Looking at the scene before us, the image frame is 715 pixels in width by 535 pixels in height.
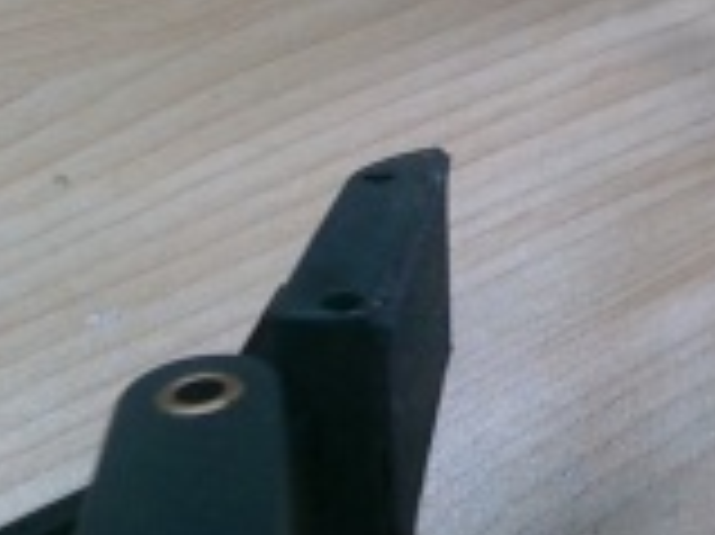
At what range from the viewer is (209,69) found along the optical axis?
0.619 feet

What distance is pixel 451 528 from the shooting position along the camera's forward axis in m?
0.129

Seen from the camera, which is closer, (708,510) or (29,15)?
(708,510)

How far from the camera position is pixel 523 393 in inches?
5.52

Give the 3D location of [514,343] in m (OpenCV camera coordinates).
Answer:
(0.024, 0.011, 0.146)

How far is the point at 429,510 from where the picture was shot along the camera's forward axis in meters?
0.131

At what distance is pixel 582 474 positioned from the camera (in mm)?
132

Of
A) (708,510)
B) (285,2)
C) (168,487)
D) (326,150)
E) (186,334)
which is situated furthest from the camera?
(285,2)

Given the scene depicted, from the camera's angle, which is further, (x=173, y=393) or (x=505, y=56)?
(x=505, y=56)

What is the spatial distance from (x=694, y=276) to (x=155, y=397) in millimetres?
105

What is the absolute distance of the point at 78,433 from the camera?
143 millimetres

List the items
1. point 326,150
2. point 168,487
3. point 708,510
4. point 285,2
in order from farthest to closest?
point 285,2, point 326,150, point 708,510, point 168,487

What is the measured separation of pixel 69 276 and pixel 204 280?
0.066 feet

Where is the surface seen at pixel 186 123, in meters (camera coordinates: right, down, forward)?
(-0.029, -0.026, 0.180)

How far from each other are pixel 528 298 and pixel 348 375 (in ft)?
0.269

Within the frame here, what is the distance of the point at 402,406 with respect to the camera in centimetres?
7.8

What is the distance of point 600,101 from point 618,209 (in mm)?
28

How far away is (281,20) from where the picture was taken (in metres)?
0.197

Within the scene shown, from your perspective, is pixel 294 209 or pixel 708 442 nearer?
pixel 708 442

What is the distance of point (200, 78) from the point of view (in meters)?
0.187

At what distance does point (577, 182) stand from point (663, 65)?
38 mm

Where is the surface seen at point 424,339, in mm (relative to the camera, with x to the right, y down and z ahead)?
(6, 6, 88)
